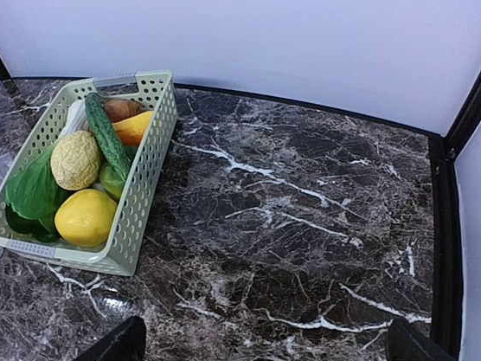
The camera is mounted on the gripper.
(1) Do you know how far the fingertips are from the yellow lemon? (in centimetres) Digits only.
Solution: 28.3
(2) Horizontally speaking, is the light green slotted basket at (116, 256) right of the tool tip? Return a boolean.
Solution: false
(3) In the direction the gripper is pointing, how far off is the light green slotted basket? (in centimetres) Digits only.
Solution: 14.1
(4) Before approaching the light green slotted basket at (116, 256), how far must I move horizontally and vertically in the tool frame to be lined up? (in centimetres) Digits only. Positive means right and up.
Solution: -14.5, -8.4
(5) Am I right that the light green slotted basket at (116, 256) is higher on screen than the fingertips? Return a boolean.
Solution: true
